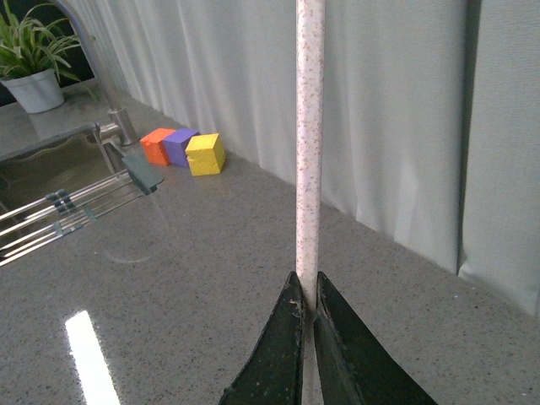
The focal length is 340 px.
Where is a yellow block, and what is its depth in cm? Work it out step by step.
Pixel: (205, 152)
Endpoints: (203, 135), (207, 174)
Size in the image = sqrt((207 - 203)^2 + (174 - 135)^2) = 39 px
Actual size: about 8.0 cm
Distance from the camera = focal length * actual size / size in the image = 340 * 8.0 / 39 = 69.7 cm
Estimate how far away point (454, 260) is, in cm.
39.4
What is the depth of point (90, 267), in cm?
52.3
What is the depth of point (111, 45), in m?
1.103
